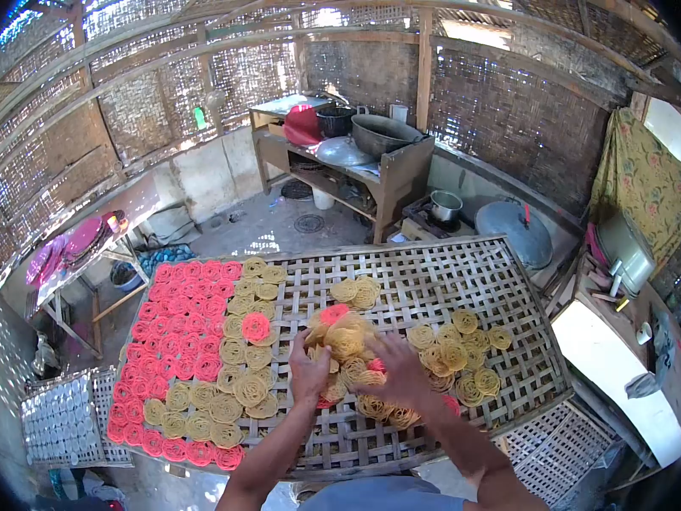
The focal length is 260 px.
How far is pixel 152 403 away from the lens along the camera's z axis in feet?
1.313

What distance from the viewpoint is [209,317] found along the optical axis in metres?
0.586

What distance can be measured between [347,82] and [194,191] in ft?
5.156

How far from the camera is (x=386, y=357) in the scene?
0.423 metres

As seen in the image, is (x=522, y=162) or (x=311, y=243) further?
(x=311, y=243)

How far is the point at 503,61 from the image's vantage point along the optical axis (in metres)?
0.876

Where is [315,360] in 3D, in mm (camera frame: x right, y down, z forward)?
(-45, 191, 447)

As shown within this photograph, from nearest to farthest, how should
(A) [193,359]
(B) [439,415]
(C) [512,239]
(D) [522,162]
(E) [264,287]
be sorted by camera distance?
(B) [439,415]
(A) [193,359]
(E) [264,287]
(C) [512,239]
(D) [522,162]

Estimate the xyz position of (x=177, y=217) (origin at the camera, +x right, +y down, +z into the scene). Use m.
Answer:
(-1.364, -0.318, 1.872)

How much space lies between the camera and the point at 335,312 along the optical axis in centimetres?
58.6

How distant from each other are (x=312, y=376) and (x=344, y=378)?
91mm

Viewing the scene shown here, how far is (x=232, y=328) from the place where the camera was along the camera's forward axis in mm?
571

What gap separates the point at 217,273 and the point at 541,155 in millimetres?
1615

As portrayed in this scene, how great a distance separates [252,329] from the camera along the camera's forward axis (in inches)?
22.06

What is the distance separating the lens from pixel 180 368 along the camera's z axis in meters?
0.478

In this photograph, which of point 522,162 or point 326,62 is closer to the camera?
point 522,162

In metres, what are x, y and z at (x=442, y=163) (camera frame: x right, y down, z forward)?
(0.660, -0.587, 1.522)

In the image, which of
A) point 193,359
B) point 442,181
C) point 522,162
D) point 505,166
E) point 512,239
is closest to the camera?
point 193,359

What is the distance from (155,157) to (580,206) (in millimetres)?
2878

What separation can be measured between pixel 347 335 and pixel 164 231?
6.600 ft

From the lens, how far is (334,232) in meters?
2.090

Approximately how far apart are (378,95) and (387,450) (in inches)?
78.06

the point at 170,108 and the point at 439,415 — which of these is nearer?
the point at 439,415
